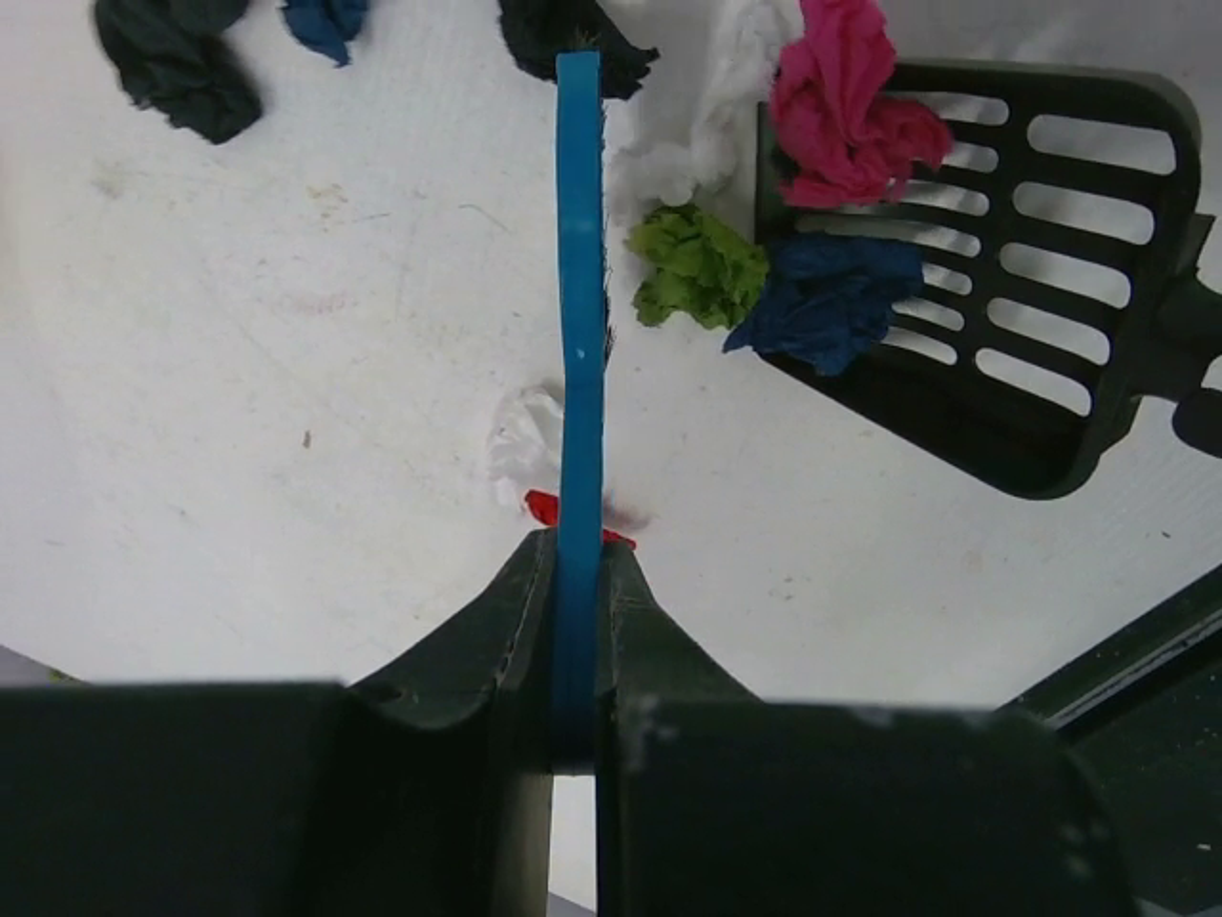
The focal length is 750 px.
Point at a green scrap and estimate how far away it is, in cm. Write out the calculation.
Location: (711, 272)
Opposite edges: (653, 266), (766, 266)
Apparent size = 766 − 653 = 113 px
Actual size ≈ 3.5 cm
Depth = focal length × actual size ÷ apparent size = 750 × 3.5 ÷ 113 = 23.2 cm
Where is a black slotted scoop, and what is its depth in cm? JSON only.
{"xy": [990, 386], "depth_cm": 21.5}
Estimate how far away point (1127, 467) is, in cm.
25.3
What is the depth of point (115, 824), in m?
0.032
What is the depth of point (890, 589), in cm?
31.6
